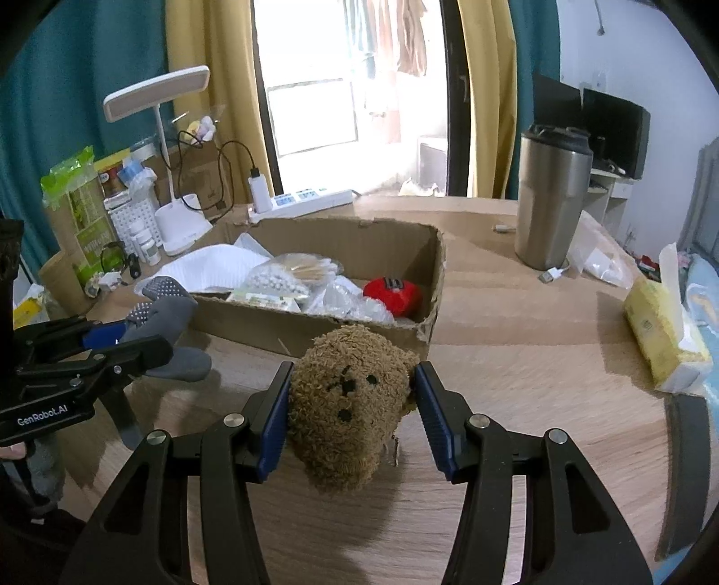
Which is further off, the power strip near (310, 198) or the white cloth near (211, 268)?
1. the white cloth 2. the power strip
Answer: 2
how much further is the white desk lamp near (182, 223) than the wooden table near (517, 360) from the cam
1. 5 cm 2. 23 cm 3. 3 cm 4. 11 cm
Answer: 2
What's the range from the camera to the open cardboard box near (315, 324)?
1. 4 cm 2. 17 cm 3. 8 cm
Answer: 2
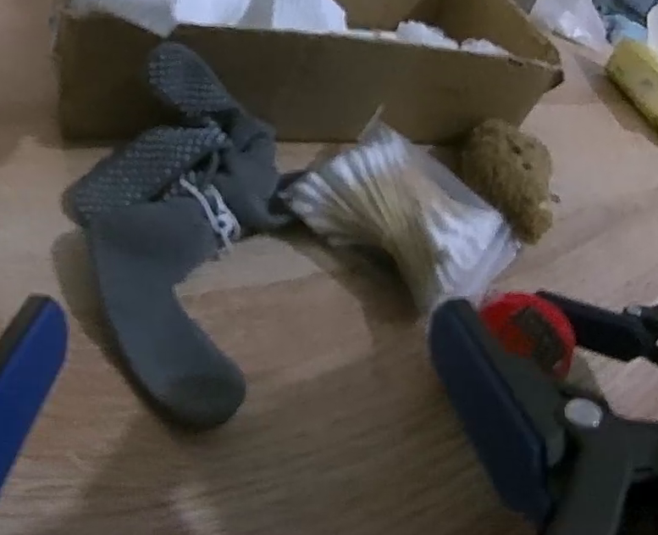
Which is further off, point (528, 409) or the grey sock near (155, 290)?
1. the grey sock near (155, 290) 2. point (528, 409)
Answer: 1
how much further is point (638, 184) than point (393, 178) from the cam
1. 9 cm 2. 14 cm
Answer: 2
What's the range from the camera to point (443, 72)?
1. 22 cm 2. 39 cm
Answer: 1
